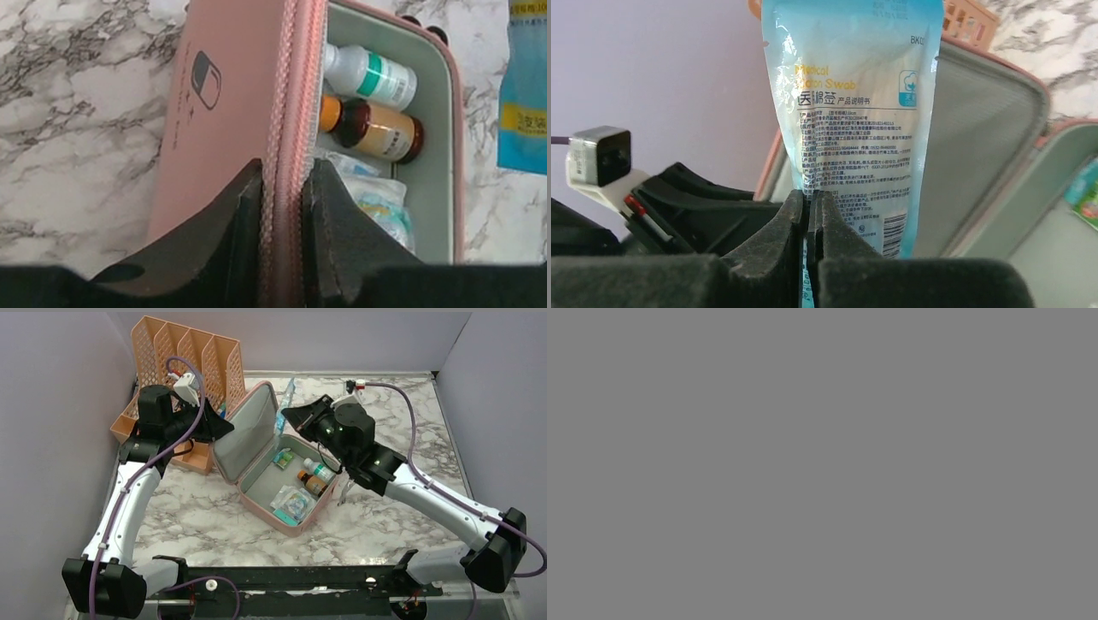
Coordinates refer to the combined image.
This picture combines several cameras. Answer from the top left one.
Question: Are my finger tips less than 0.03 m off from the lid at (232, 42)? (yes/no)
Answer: No

